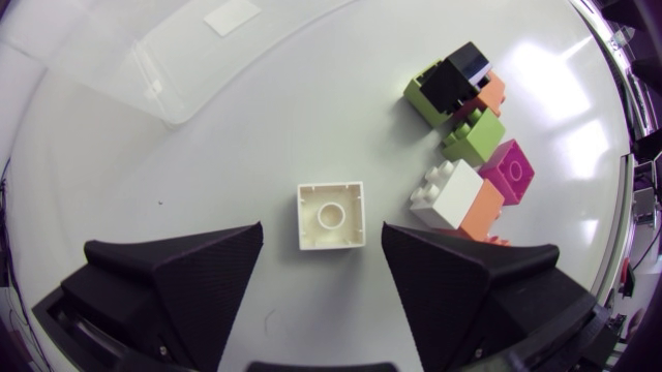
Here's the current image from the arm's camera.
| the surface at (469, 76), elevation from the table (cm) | 5 |
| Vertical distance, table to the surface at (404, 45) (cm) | 0 |
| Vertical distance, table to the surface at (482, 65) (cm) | 5 |
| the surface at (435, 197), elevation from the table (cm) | 3 |
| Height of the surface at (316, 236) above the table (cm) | 2 |
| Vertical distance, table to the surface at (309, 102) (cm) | 0 |
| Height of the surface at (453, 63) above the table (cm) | 6 |
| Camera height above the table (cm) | 13 |
